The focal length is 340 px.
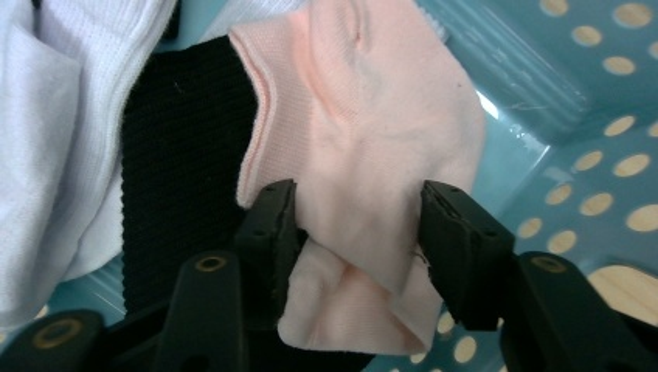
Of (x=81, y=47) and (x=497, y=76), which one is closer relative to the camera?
(x=81, y=47)

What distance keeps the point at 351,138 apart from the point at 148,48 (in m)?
0.06

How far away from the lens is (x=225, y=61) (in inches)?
4.37

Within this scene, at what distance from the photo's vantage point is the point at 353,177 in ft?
0.36

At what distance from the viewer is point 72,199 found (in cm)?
11.2

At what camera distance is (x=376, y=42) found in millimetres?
113

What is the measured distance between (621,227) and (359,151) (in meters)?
0.07

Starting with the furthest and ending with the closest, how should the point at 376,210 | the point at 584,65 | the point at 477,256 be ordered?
the point at 584,65 > the point at 376,210 > the point at 477,256

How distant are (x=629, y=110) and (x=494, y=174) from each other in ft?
0.15

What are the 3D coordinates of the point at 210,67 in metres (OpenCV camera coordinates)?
(-0.039, -0.039, 0.110)

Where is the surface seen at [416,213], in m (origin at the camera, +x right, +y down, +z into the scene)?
(0.025, 0.008, 0.094)

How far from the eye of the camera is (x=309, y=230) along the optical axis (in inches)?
3.75

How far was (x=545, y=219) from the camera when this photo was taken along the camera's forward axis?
11.5cm

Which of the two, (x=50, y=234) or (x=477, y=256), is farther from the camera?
(x=50, y=234)

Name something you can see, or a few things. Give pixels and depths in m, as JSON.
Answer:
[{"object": "black sock", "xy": [183, 148], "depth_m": 0.107}, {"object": "pink sock", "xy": [365, 132], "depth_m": 0.102}, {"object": "white sock", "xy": [55, 117], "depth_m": 0.095}]

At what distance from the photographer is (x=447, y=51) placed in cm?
11.7

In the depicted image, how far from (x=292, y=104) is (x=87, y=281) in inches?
4.43

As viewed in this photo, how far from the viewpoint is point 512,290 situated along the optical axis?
6.6cm
